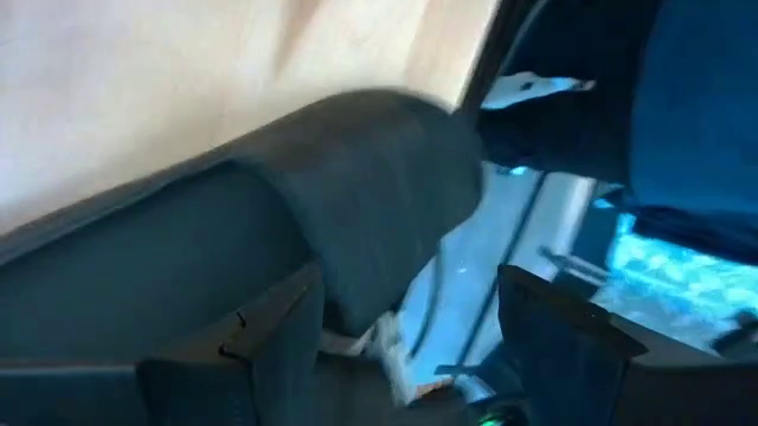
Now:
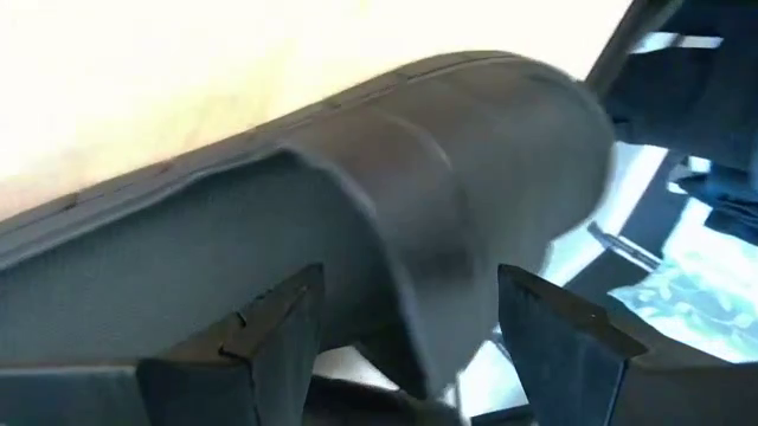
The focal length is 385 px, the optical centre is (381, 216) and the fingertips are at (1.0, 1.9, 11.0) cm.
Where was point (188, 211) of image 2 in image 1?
[159, 214]
